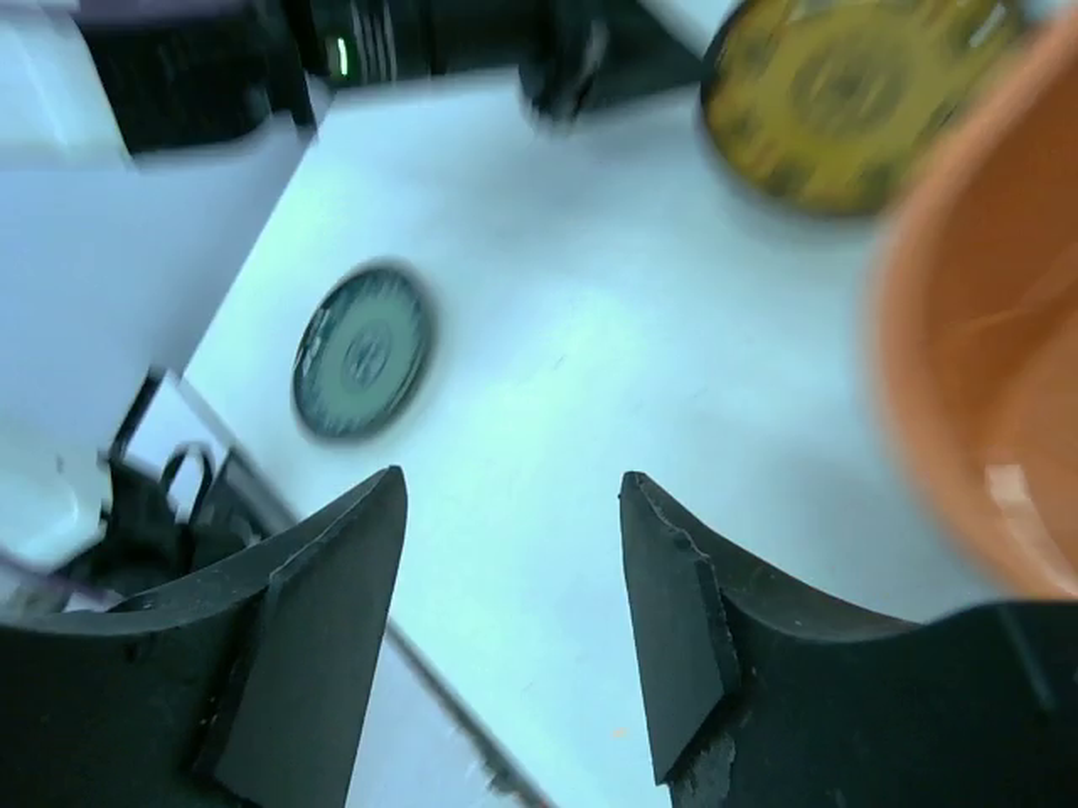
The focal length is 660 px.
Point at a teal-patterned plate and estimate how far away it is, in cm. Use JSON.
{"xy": [362, 349], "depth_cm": 53.3}
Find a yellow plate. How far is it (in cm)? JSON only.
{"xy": [843, 85], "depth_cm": 34.1}
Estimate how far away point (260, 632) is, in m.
0.073
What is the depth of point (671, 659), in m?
0.095
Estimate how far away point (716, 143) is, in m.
0.361
